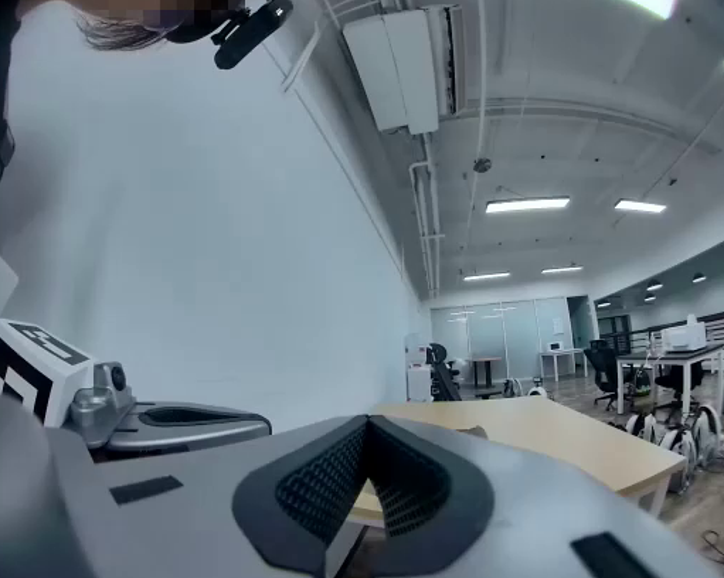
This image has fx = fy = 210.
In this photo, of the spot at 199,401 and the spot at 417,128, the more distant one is the spot at 417,128.
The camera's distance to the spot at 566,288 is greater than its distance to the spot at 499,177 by 1.25 meters.
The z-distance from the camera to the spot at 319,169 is 0.97 meters.
